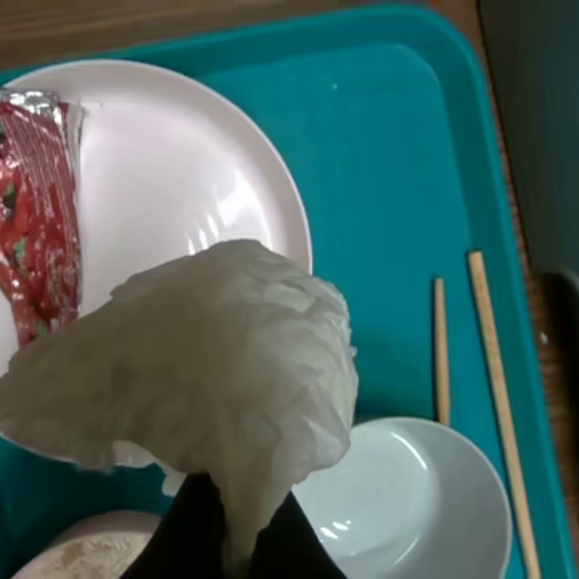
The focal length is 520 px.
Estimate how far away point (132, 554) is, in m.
0.260
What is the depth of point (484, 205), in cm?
27.9
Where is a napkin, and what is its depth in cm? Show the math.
Pixel: (201, 361)
Opposite edges: (140, 461), (271, 251)
Apparent size = sqrt((271 - 140)^2 + (461 - 251)^2) = 248 px
Real size: about 5.1 cm
Depth = focal length * real size / apparent size = 520 * 5.1 / 248 = 10.7 cm
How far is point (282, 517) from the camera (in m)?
0.068
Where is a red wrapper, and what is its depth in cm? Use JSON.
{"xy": [15, 209], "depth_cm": 22.5}
